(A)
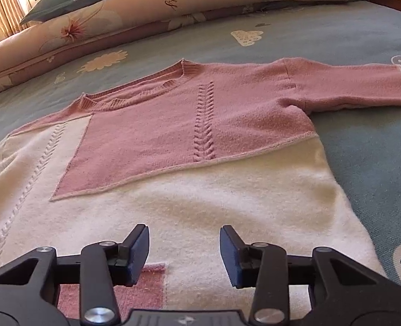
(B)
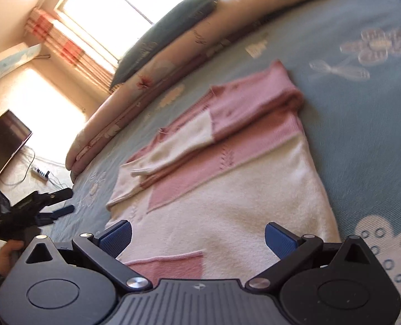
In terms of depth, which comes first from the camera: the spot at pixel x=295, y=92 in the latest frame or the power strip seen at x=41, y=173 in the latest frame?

The closer one is the spot at pixel x=295, y=92 in the latest frame.

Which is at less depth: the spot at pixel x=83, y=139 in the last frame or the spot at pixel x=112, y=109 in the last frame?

The spot at pixel x=112, y=109 in the last frame is the nearer one.

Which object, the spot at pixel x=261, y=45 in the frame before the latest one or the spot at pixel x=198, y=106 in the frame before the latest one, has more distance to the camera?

The spot at pixel x=261, y=45 in the frame before the latest one.

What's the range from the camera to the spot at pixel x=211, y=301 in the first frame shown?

I'd estimate 6.4 in.

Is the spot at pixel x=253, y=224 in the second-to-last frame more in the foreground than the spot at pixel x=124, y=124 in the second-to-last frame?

Yep

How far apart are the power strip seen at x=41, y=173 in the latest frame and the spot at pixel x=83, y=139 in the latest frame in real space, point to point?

The distance is about 36.5 in.

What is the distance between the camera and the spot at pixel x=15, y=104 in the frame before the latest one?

Depth: 25.9 in.

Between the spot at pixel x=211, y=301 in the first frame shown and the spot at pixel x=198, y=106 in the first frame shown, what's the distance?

About 10.2 in, straight-line.

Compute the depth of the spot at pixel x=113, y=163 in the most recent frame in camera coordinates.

Somewhere near 29.3 in.

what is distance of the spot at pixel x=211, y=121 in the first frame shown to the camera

12.6 in from the camera.

